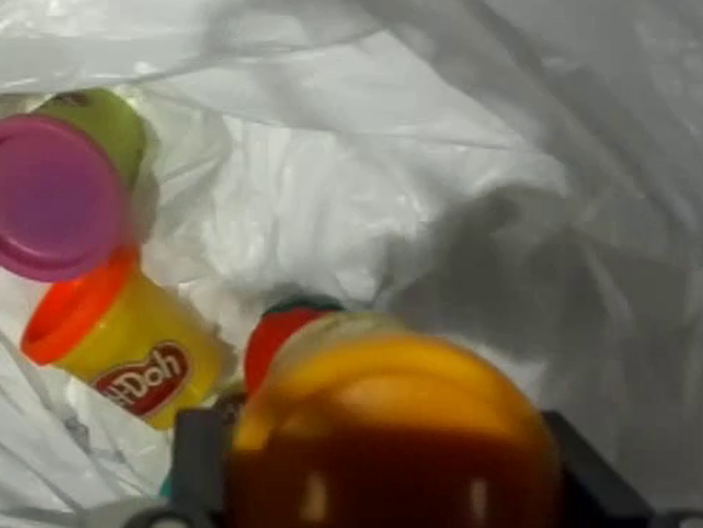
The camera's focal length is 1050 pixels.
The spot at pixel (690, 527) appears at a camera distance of 13.2 centimeters.
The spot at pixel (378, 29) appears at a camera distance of 26.8 centimeters.
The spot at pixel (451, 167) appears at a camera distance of 33.7 centimeters.
